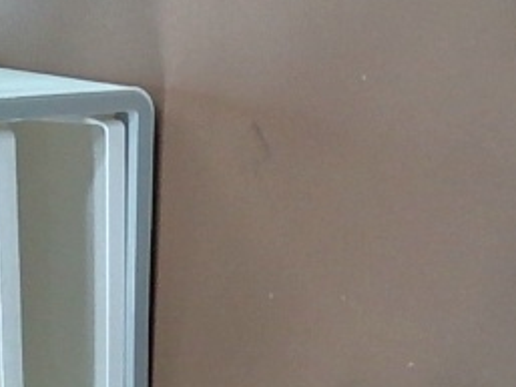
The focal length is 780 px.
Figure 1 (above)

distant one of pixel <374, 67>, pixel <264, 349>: pixel <264, 349>
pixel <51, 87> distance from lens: 15.9 in
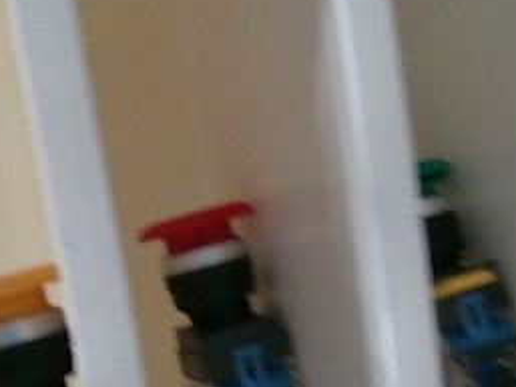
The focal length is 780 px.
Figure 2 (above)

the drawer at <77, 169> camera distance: 5.6 in
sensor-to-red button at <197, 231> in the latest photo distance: 9.7 in
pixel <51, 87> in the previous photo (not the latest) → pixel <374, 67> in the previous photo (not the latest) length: 6.9 in
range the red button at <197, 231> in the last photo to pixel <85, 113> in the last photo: 4.3 in
